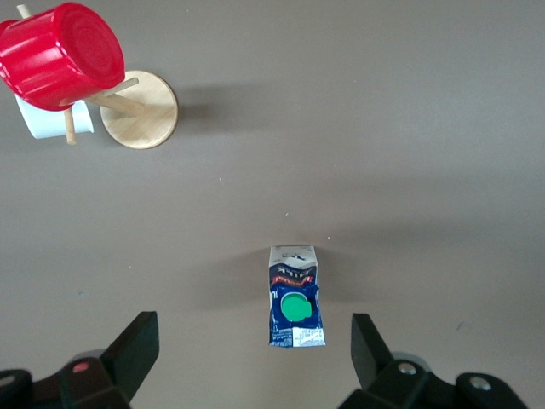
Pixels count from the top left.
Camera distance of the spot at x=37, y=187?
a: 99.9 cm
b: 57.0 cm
b
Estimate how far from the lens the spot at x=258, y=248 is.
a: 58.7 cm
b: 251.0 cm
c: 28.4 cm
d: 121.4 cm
a
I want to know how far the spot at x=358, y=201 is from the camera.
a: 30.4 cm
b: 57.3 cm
b
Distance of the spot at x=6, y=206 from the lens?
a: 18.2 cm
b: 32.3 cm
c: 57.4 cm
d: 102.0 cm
c
